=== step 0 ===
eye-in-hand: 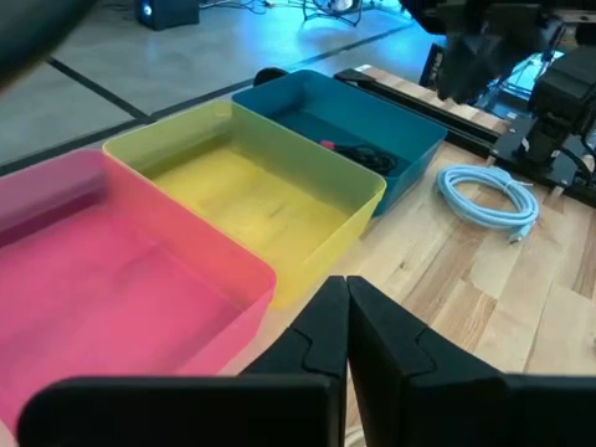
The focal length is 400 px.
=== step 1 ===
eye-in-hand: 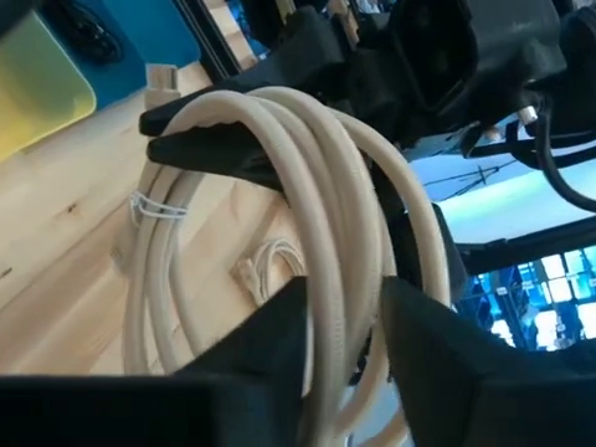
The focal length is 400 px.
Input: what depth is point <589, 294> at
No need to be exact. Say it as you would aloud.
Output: three thousand nine hundred ninety-four millimetres
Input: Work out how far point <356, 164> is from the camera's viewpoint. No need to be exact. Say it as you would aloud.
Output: one hundred five millimetres
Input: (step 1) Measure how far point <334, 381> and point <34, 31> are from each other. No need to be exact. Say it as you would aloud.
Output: three hundred thirty-six millimetres
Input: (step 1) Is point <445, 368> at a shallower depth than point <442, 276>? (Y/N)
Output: Y
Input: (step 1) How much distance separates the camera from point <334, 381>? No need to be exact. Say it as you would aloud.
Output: ninety-three millimetres
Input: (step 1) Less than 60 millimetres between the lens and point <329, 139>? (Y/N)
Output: N
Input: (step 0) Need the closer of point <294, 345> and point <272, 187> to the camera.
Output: point <294, 345>
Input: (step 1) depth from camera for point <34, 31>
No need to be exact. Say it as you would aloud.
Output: two hundred ninety-seven millimetres
